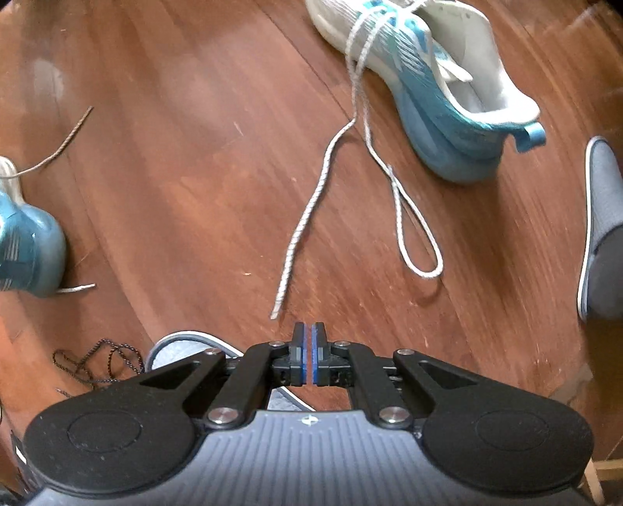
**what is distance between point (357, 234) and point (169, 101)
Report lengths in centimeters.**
approximately 21.9 cm

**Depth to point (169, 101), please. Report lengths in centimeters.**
approximately 22.8 cm

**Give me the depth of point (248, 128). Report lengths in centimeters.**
approximately 23.3 cm

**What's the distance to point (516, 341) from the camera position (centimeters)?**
approximately 25.6 cm

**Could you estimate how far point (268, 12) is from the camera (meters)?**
approximately 0.224 m

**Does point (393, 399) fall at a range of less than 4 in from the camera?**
yes

